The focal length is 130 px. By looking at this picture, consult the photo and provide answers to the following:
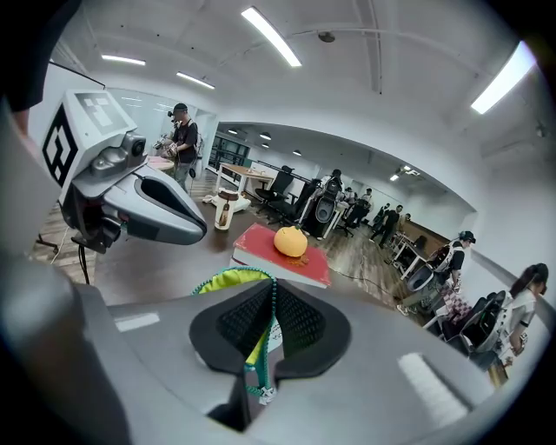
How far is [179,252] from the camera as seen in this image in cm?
37.2

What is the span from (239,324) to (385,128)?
3.183m

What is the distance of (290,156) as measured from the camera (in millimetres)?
4981

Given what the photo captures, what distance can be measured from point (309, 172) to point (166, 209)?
5.265m

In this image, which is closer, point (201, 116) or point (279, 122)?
point (279, 122)

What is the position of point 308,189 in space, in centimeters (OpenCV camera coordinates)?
(54.6, -51.6, 223.1)

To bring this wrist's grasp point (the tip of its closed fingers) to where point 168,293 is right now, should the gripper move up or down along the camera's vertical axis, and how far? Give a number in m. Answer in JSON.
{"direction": "down", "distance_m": 0.135}

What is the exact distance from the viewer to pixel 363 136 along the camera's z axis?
6.617ft

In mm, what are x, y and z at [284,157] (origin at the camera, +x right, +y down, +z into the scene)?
(278, -2464, 5031)

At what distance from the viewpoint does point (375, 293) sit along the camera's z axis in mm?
1708

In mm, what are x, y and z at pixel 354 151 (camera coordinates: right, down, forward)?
(3007, -2632, 4411)

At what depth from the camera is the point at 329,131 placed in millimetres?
2331

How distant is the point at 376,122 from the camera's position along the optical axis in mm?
1810

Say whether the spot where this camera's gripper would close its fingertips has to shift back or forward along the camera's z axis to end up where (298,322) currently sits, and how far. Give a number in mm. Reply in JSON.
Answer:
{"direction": "back", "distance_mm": 33}

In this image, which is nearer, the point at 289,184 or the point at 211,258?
the point at 211,258

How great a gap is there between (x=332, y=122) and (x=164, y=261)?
3.248 meters

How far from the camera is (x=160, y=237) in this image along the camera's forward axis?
0.096m

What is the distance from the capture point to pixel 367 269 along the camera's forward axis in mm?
2305

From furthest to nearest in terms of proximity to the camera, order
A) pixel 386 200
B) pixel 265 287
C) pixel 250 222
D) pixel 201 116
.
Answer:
pixel 386 200 → pixel 201 116 → pixel 250 222 → pixel 265 287

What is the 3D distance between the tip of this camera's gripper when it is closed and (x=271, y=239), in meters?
0.306

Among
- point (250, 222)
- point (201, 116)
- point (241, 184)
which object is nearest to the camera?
point (250, 222)

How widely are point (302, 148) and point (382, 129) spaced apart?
3343 mm

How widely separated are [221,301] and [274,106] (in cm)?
406.4

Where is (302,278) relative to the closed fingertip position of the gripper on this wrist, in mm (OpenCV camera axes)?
(70, 99, 204)

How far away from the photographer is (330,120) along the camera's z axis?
2.262 m

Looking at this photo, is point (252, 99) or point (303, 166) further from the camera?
point (303, 166)

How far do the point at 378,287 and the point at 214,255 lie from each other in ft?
9.035
